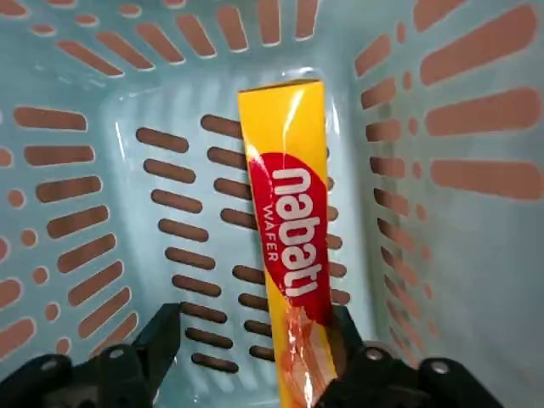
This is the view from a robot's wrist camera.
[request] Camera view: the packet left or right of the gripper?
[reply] right
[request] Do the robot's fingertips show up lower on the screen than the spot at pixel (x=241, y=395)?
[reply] no
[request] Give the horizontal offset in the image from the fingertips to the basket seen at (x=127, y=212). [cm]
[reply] left 9.6 cm
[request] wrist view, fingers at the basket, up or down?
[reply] up
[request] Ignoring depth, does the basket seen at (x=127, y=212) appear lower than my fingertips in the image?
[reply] no
